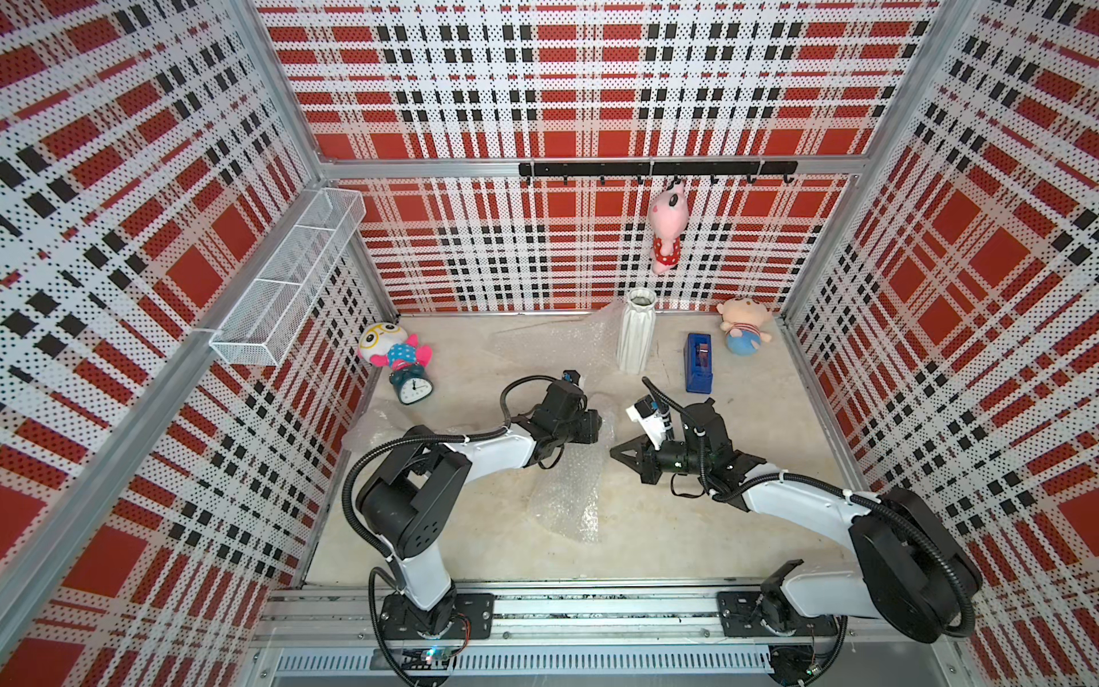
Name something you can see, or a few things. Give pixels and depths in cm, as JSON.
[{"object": "bubble wrap pile", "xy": [587, 346], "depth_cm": 110.1}, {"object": "plush doll blue pants", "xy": [744, 321], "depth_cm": 114.5}, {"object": "white wire mesh shelf", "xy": [273, 307], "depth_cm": 72.9}, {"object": "white pink owl plush", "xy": [384, 344], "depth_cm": 107.9}, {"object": "tall white ribbed vase", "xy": [636, 332], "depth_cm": 97.8}, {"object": "teal alarm clock", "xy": [412, 384], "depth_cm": 101.6}]
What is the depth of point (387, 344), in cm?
107.7
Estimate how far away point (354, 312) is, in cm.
108.6
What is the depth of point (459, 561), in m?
0.814
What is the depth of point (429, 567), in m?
0.582
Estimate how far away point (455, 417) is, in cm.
103.9
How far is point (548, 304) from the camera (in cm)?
127.4
